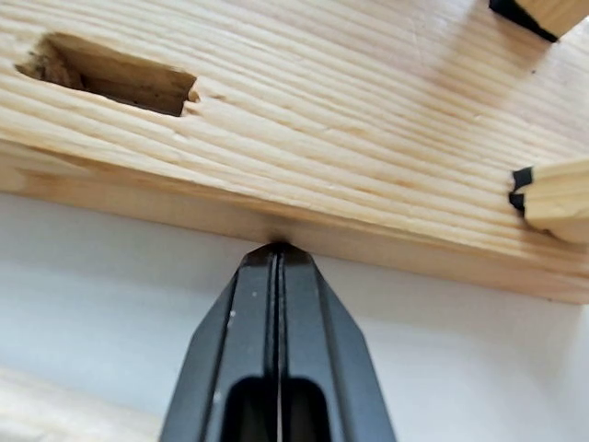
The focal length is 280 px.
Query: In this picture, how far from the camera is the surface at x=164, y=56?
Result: 3.0 inches.
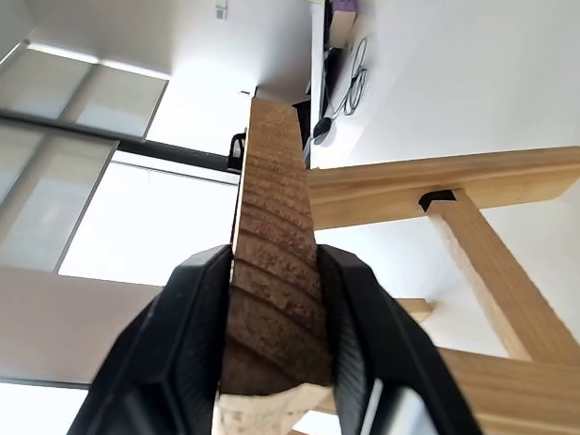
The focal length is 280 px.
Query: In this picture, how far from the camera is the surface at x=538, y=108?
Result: 9.9 inches.
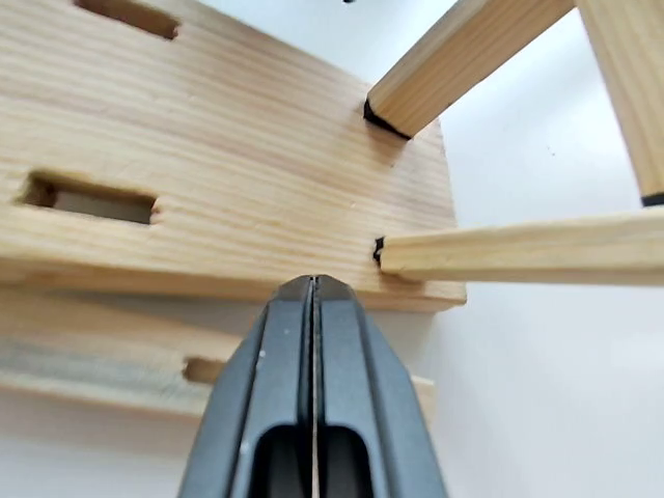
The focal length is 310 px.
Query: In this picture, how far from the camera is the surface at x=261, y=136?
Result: 5.6 inches.
